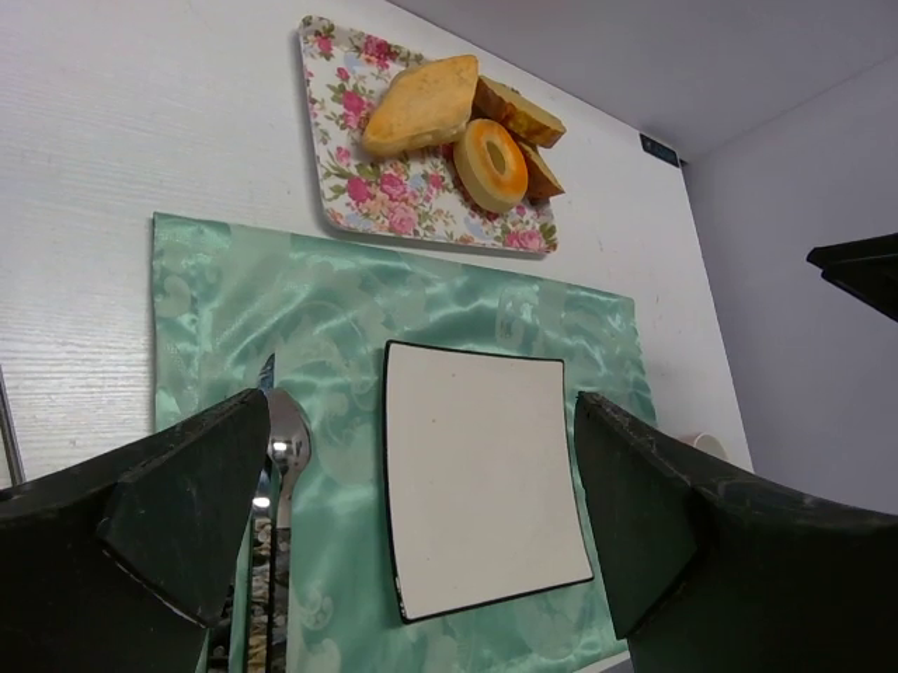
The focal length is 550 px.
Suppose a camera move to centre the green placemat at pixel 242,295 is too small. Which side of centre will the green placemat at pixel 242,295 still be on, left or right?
left
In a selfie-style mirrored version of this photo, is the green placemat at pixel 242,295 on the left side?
no
